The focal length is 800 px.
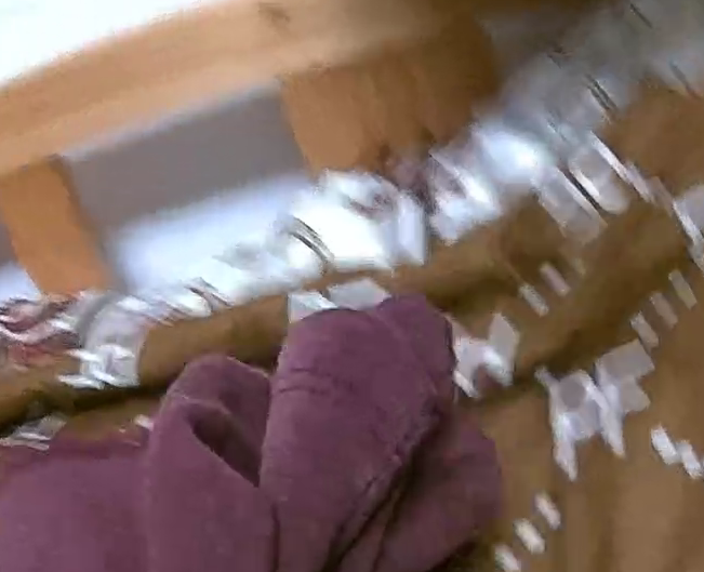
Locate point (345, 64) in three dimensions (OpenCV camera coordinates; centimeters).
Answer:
(-0.2, -12.4, 44.2)

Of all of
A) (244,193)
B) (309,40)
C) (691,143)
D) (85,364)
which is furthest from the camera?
(244,193)

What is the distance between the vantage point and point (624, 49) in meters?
0.330

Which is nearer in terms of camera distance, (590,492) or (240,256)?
(590,492)

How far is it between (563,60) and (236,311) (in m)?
0.198

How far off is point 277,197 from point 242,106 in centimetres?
6.4

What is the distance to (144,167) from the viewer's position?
19.42 inches

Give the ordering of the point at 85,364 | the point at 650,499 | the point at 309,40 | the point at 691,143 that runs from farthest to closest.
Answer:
the point at 309,40 → the point at 85,364 → the point at 691,143 → the point at 650,499

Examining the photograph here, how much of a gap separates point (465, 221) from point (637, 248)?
115mm

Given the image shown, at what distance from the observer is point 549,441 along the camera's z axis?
229mm

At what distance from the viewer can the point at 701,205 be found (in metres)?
0.219

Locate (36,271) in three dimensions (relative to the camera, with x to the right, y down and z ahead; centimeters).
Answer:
(-19.9, -1.2, 48.7)

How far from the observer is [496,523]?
0.738ft

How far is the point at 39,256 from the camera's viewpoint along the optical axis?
0.485m

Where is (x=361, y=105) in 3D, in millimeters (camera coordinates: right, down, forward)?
(6, -102, 452)

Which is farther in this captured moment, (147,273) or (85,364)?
(147,273)

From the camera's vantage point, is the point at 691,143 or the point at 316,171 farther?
the point at 316,171

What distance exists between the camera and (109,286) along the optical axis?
501 mm

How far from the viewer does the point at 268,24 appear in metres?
0.431

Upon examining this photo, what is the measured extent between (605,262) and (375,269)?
0.076 metres

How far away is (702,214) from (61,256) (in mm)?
388

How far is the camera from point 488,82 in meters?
0.446

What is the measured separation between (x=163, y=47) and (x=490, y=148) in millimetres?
196
